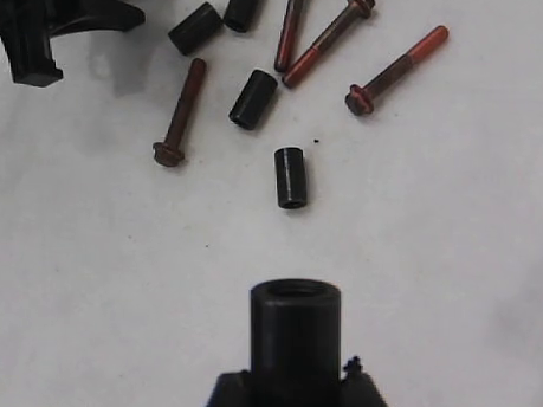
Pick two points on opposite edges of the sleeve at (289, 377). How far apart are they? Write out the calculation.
Physical size ≈ 1.7 cm
Opposite edges: (251, 377), (338, 377)
Apparent size = 338 - 251 = 87 px
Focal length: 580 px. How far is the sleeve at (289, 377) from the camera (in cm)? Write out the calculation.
Depth = focal length · physical size / apparent size = 580 · 1.7 / 87 = 11.3 cm
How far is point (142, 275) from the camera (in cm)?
36.9
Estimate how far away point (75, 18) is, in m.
0.345
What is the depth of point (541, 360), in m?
0.313
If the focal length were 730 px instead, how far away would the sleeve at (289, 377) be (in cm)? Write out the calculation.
Depth = focal length · physical size / apparent size = 730 · 1.7 / 87 = 14.3 cm
